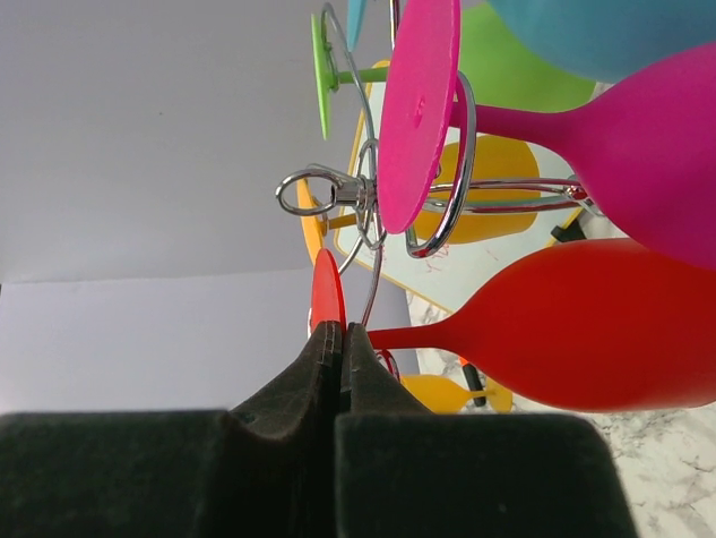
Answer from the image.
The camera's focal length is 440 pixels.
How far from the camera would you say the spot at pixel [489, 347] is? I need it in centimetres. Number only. 17.5
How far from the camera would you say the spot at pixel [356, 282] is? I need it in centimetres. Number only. 116.9
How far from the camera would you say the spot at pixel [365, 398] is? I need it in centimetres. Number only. 8.1
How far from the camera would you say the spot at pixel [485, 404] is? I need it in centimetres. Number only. 74.9
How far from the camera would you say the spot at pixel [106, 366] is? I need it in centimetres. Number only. 96.5
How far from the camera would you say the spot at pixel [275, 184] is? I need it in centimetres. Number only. 78.3
